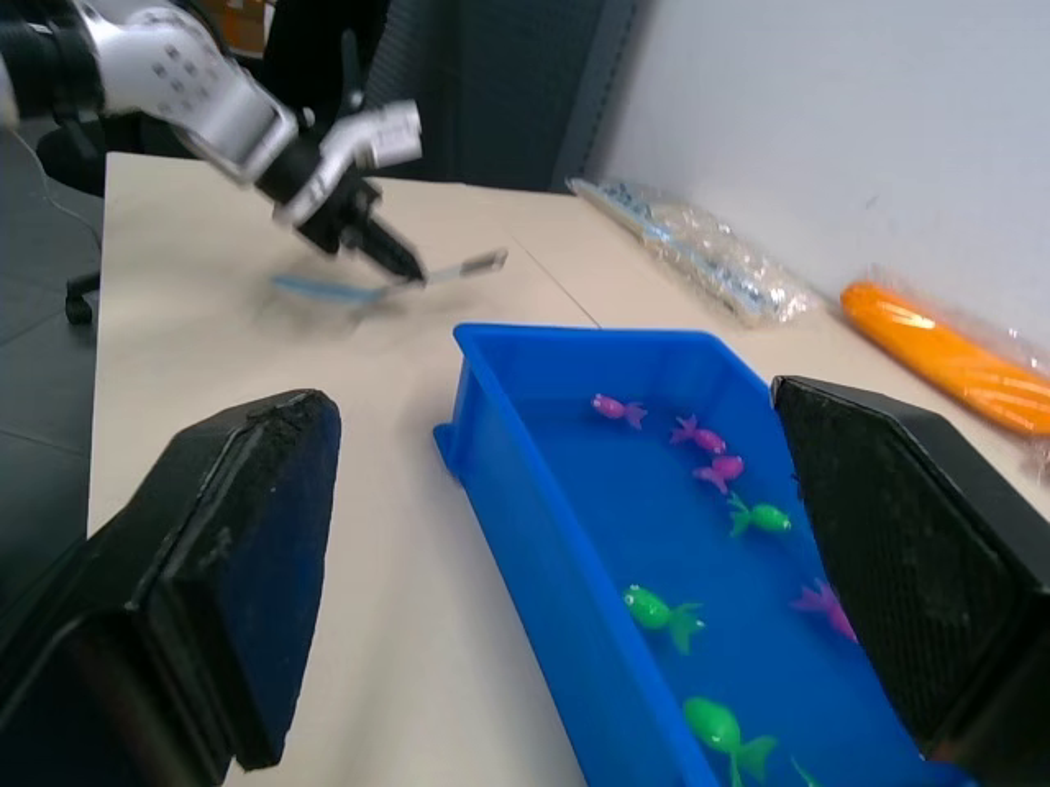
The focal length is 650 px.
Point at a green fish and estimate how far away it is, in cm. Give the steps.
Pixel: (647, 607)
Edges: (628, 589), (696, 632)
Size in the image = √((696 - 628)² + (632 - 589)²) = 80 px
Physical size ≈ 3.6 cm
Depth = focal length · physical size / size in the image = 650 · 3.6 / 80 = 29.2 cm
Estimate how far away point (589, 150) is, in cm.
98.6
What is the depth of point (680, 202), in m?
0.866
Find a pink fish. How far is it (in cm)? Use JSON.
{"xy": [611, 409], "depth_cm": 40.7}
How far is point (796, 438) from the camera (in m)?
0.095
